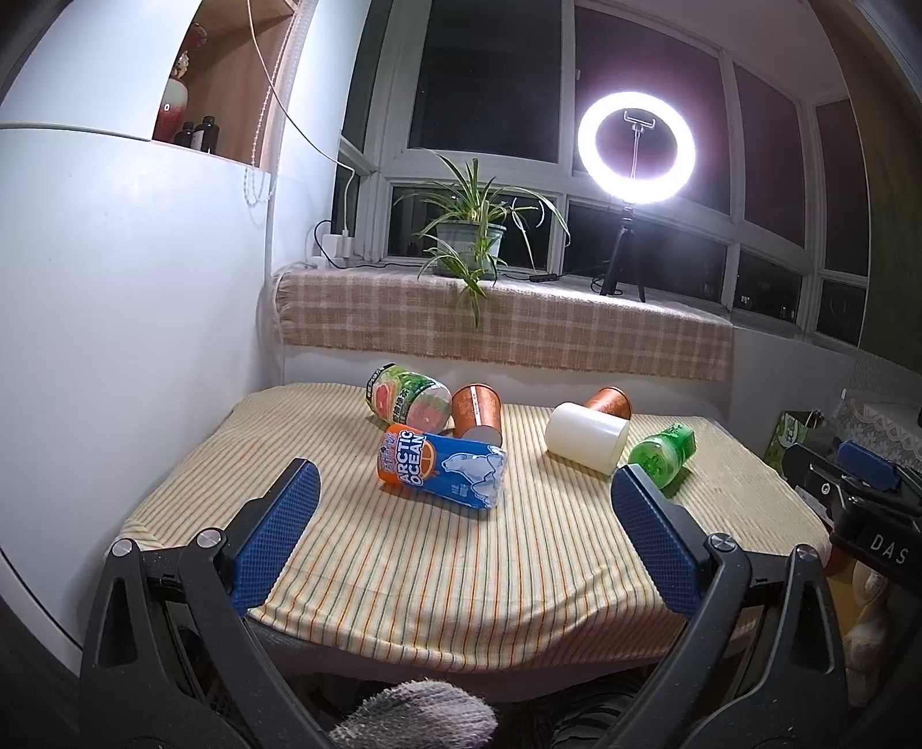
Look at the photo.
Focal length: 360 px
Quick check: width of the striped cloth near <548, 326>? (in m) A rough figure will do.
0.14m, roughly.
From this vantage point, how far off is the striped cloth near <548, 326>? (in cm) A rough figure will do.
Roughly 59cm from the viewpoint.
